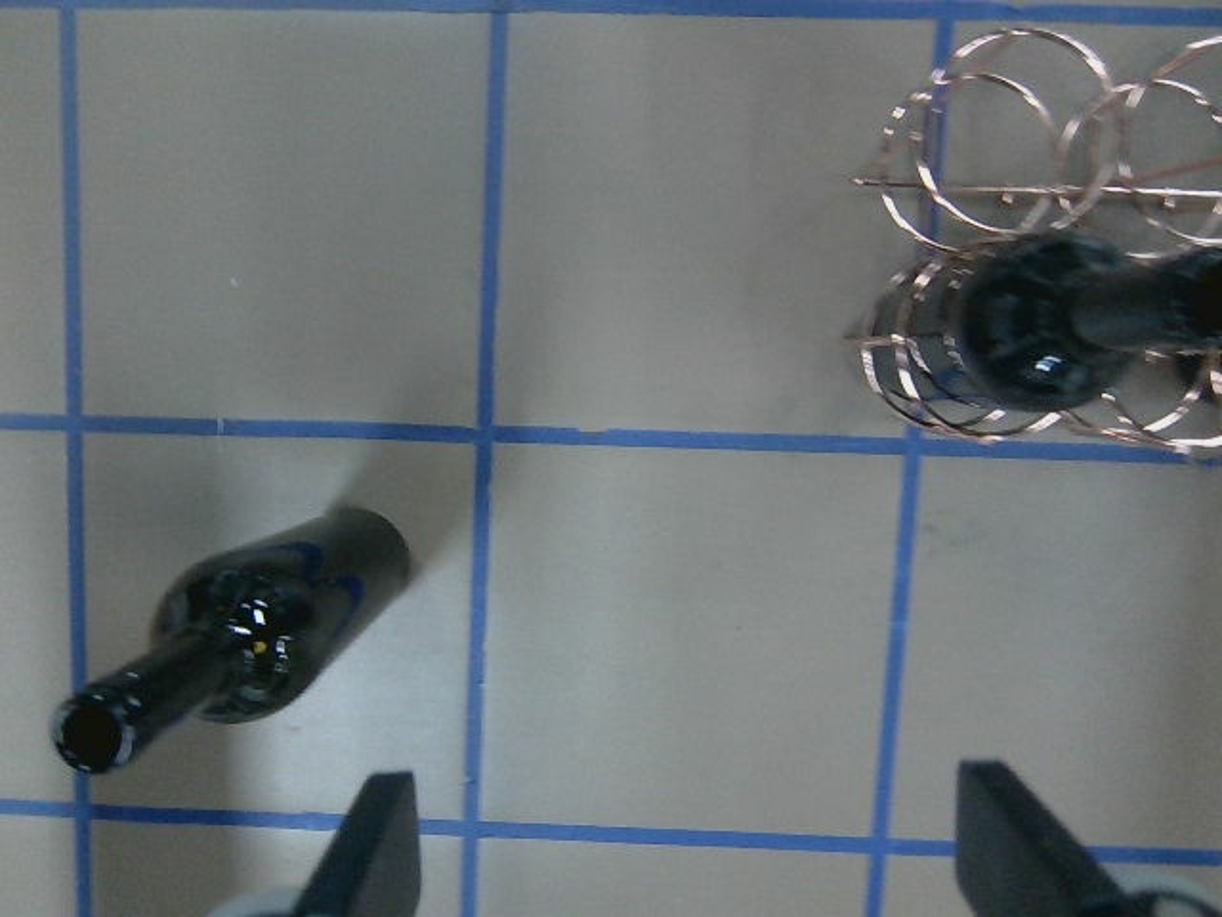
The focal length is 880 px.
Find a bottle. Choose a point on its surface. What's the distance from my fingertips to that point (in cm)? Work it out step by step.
Where the fingertips would meet: at (682, 784), depth ≈ 16.0 cm
Bottle: at (256, 619), depth ≈ 34.7 cm
Forward = object depth - fingertip depth = 34.7 - 16.0 = 18.7 cm
Right of the fingertips ≈ -15.5 cm
Down from the fingertips ≈ 0.6 cm
Total distance = sqrt(forward^2 + right^2 + down^2) = sqrt(18.7^2 + (-15.5)^2 + 0.6^2) = 24.3 cm
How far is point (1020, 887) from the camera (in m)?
0.122
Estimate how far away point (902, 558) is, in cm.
50.5
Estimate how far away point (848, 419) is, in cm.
49.8
